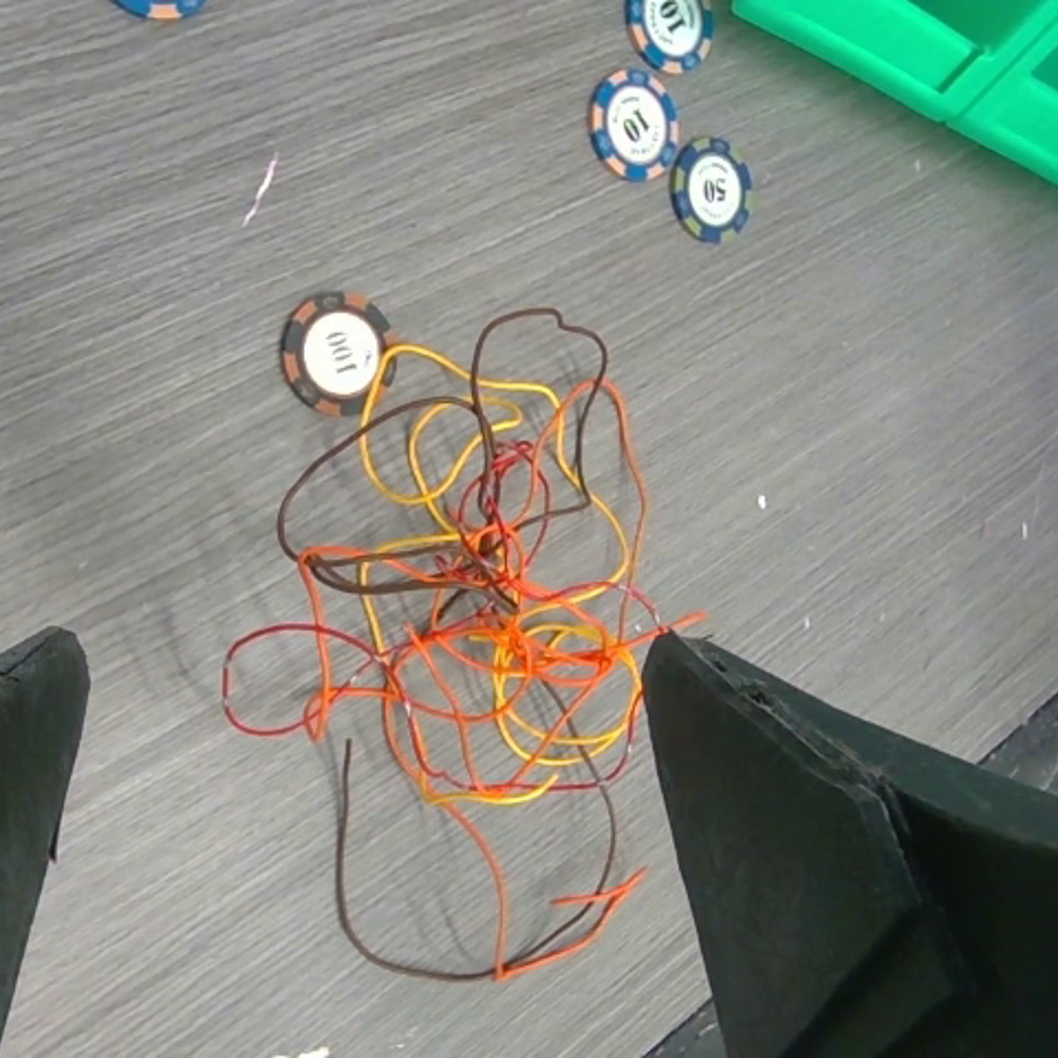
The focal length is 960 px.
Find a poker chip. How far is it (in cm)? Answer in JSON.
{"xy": [633, 109], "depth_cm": 35.3}
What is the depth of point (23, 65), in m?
0.27
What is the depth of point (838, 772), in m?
0.09
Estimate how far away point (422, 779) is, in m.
0.34
